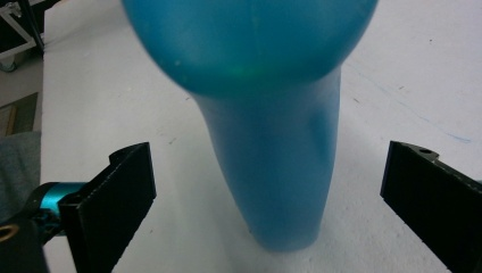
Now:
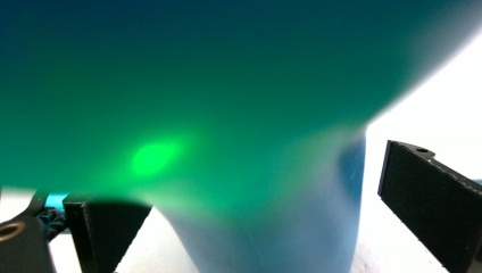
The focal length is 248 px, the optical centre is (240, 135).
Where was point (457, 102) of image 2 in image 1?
[438, 82]
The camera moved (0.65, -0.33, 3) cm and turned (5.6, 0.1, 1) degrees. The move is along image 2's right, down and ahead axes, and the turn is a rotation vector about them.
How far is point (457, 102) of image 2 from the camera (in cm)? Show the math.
Same point in image 1: (438, 82)
Lens distortion: small
Without the rotation = (438, 82) rotated by (-5.6, -0.1, -1) degrees = (433, 104)
Shift in x = 433 − 457 = -24 px
Pixels from centre = 433 − 240 = 193 px
Depth = (focal length × move right − pixels from centre × move ahead) / shift = (248 × 0.65 − 193 × 3) / (-24) = (161.2 − 579) / (-24) = -417.8 / (-24) = 17.4 cm
